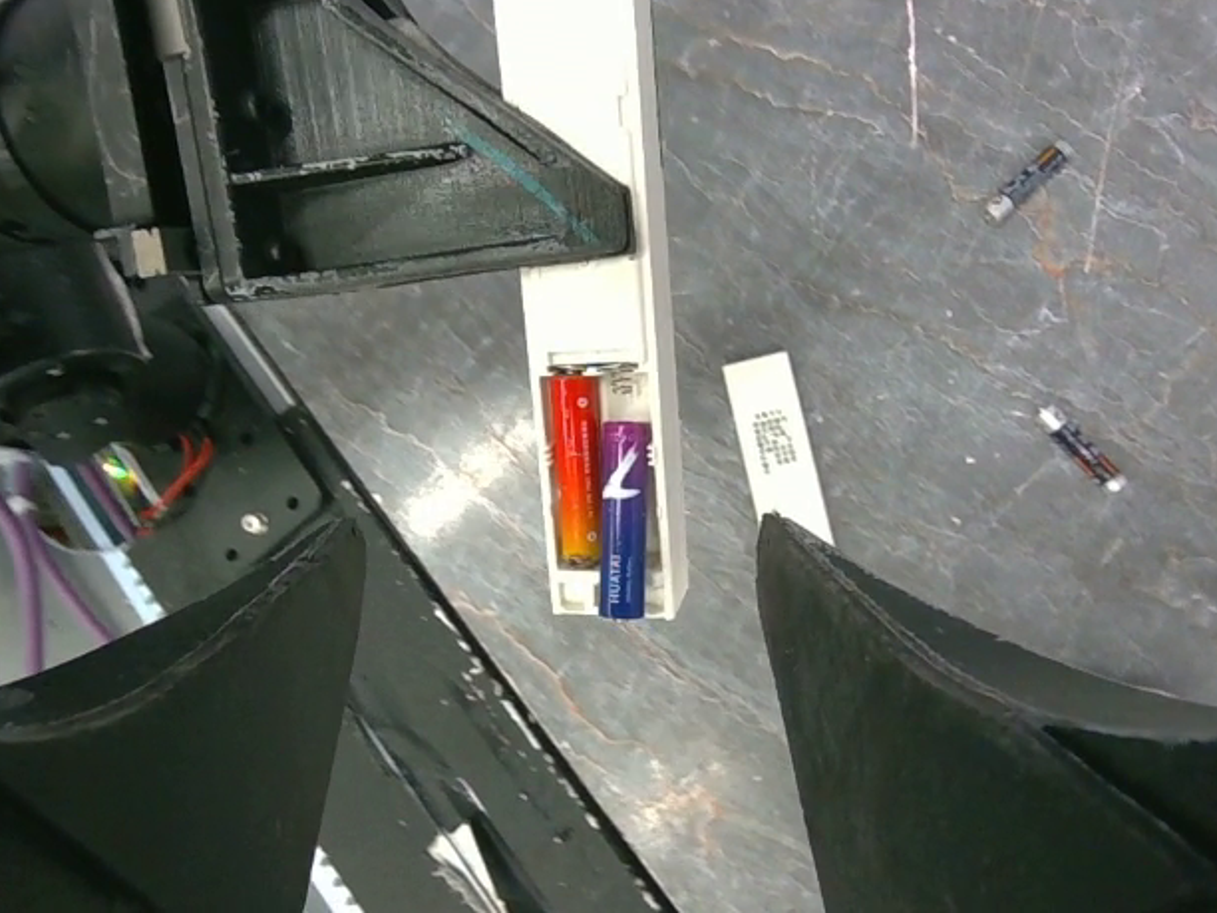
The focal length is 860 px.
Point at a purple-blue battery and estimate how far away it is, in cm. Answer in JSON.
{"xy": [625, 436], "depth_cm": 18.5}
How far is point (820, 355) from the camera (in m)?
0.375
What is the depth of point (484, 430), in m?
0.400
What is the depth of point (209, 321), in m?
0.427
